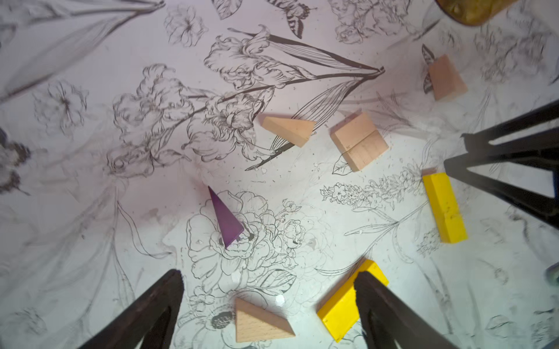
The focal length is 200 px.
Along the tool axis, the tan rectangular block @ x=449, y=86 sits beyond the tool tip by 266 mm.
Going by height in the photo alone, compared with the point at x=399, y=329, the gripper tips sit higher.
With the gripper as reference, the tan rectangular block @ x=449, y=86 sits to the right.
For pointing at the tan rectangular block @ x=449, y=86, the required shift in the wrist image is up.
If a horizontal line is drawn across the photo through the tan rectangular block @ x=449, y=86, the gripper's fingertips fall below it.
